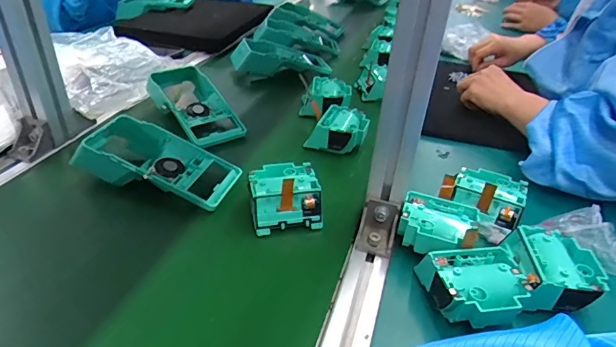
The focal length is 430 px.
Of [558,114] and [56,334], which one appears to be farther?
[558,114]

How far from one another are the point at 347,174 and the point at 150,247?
10.35 inches

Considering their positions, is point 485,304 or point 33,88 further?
point 33,88

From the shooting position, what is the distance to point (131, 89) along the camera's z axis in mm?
695

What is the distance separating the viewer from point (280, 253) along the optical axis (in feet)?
1.483

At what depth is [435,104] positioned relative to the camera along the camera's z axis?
2.349ft

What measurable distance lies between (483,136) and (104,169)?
0.524 meters

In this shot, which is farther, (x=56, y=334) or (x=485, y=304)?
(x=56, y=334)

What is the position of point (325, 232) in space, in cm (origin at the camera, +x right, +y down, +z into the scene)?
(1.9, 6.4, 46.3)

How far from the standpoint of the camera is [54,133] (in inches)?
22.01

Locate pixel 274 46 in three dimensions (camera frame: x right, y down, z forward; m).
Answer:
(-0.068, -0.258, 0.870)

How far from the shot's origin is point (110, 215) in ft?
1.594

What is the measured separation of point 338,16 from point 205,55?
861 mm

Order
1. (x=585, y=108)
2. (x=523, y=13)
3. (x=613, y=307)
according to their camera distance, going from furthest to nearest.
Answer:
(x=523, y=13) → (x=613, y=307) → (x=585, y=108)

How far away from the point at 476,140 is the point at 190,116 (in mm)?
433

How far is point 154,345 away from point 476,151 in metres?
0.481

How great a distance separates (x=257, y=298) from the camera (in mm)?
456

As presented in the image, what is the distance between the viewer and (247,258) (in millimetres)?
457

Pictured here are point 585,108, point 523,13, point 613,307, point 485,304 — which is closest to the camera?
point 485,304

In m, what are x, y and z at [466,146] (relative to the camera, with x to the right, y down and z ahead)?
(0.230, -0.040, 0.617)

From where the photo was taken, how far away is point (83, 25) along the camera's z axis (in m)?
1.073

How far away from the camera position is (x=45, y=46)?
0.514 m

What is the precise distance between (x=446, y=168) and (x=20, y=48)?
1.821ft
